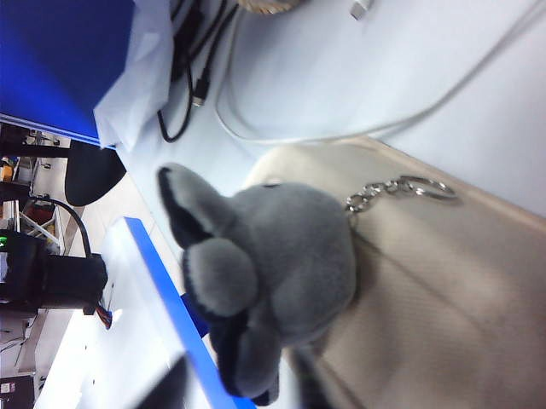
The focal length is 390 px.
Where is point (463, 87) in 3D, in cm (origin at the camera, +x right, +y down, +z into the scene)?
(8.1, -5.1, 17.0)

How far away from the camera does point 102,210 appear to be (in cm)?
273.3

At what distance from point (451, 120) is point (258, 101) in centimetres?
15.3

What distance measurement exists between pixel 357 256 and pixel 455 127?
3.08 inches

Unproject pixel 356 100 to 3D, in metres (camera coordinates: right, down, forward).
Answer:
(0.043, -0.057, 0.215)

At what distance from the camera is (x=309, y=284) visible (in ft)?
0.363

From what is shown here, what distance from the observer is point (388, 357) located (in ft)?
0.409

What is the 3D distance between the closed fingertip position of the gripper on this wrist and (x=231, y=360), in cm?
0.4

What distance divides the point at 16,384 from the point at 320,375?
4.117 meters

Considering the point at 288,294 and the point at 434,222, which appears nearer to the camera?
the point at 288,294

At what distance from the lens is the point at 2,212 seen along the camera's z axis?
11.815 feet

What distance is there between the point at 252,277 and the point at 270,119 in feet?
0.626

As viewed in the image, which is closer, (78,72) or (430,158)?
(430,158)

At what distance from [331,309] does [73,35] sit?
452 mm

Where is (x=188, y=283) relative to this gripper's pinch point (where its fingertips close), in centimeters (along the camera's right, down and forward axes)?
(-1.2, -1.9, -0.7)

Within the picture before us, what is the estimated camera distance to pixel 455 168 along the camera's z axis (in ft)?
0.546

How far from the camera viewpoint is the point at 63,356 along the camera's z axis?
535 mm

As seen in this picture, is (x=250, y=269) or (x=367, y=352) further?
(x=367, y=352)

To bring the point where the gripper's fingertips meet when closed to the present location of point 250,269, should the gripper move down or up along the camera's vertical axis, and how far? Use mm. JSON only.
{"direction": "up", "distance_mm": 20}

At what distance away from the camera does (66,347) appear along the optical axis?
20.88 inches

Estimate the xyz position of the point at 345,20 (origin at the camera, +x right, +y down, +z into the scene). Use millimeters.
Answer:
(40, -109, 231)

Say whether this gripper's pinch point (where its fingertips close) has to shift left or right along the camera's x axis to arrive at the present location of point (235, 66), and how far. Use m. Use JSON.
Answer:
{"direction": "left", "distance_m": 0.026}

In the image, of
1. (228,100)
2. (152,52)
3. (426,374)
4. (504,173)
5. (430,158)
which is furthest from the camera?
(152,52)

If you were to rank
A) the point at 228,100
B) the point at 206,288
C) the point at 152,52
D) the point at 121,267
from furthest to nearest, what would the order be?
the point at 121,267 → the point at 152,52 → the point at 228,100 → the point at 206,288

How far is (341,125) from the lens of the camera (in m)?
0.220

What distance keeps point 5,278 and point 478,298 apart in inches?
15.80

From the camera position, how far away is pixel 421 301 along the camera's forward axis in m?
0.119
